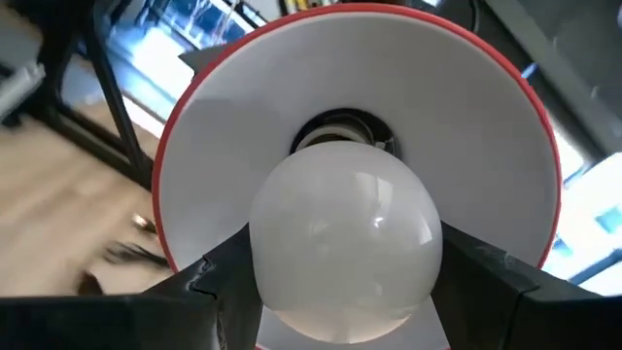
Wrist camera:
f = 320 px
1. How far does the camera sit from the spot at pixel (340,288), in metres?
0.079 metres
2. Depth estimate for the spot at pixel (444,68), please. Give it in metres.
0.126 metres
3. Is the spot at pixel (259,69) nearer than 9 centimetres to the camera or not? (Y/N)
N
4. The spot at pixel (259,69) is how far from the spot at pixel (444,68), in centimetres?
7.5 centimetres
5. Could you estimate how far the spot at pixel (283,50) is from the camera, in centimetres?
12.5 centimetres
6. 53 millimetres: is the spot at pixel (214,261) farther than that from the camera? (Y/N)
Y
